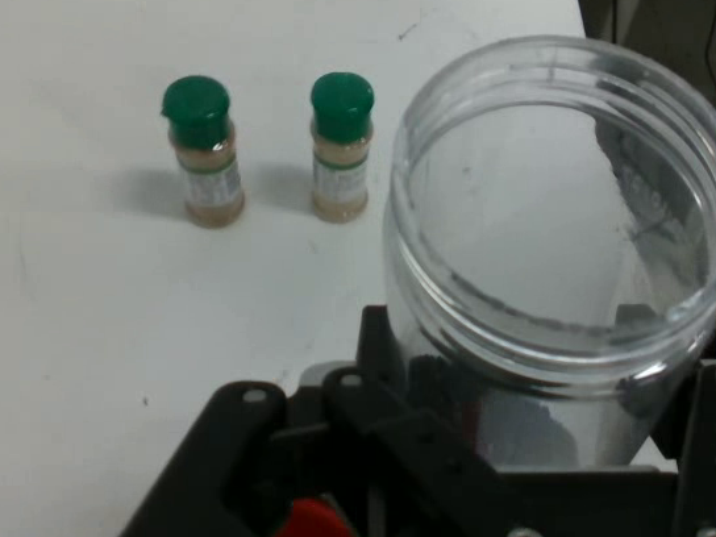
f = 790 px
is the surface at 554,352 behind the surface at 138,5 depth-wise no
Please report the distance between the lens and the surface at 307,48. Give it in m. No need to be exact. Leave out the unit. 0.60
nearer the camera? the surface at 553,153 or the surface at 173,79 surface at 553,153
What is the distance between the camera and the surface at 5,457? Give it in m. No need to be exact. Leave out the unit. 0.43
